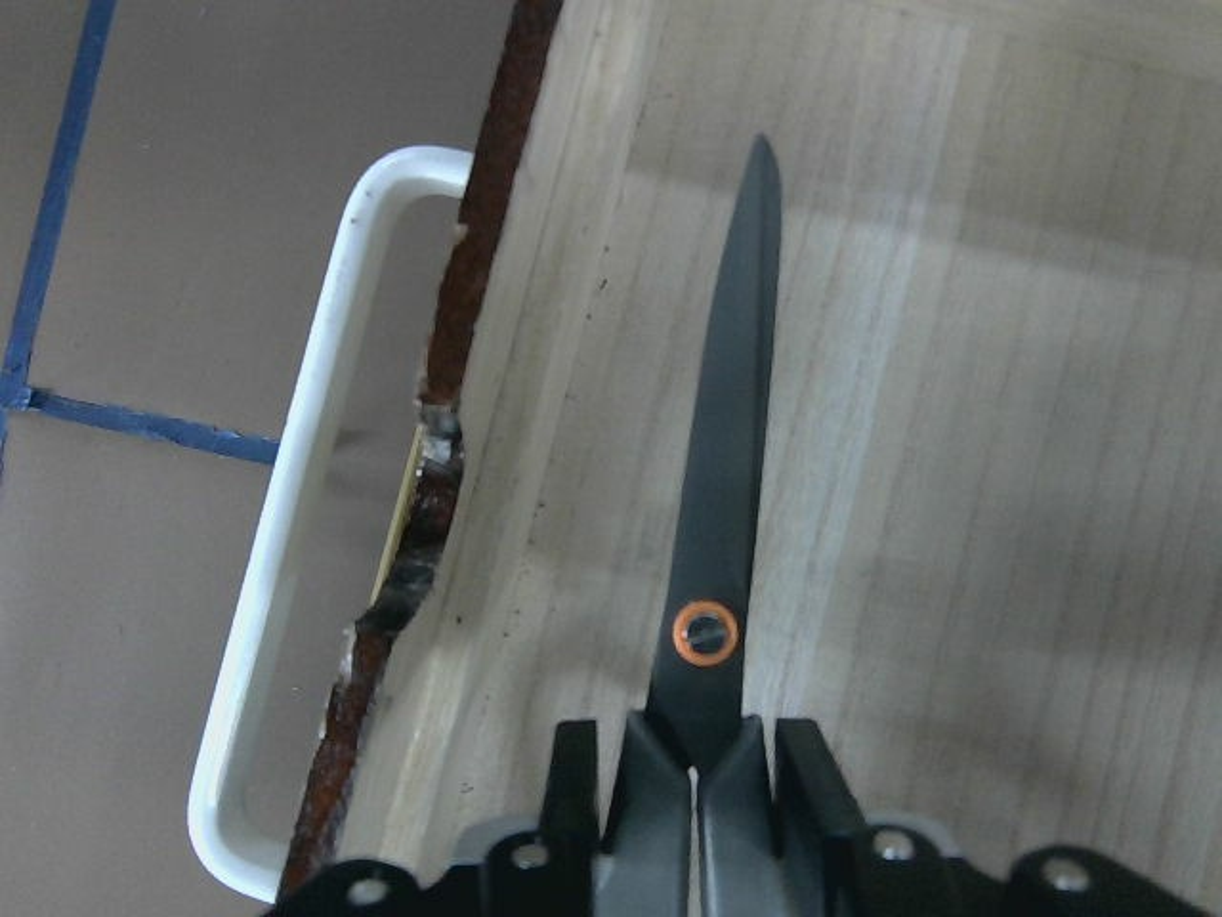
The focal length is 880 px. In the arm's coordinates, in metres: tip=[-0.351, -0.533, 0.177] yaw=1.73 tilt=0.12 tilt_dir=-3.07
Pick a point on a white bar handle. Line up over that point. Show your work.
White bar handle: at (239, 854)
Going straight down, the gripper lands at: (684, 778)
Offset right in the picture ≈ -0.093 m
Offset up in the picture ≈ -0.027 m
Picture right, in the arm's axes = (cos(yaw), sin(yaw)) = (cos(1.73), sin(1.73)) = (-0.159, 0.987)
Picture up, in the arm's axes = (-sin(yaw), cos(yaw)) = (-0.987, -0.159)
Move = offset right * picture right + offset up * picture up = -0.093 * (-0.159, 0.987) + (-0.027) * (-0.987, -0.159) = (0.041, -0.087) m
New position = tip + move = (-0.351, -0.533) + (0.041, -0.087) = (-0.310, -0.620) m
Length of the move = sqrt(0.041^2 + (-0.087)^2) = 0.096 m
Lined up before moving (within 0.02 m)? 0.096 >= 0.02, so no
